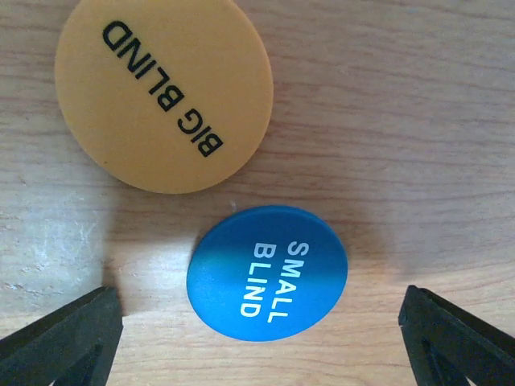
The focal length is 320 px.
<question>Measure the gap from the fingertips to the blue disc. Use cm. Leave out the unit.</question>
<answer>1.0</answer>
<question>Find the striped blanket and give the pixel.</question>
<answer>Not in this picture.</answer>
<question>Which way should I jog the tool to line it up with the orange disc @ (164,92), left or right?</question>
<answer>left</answer>
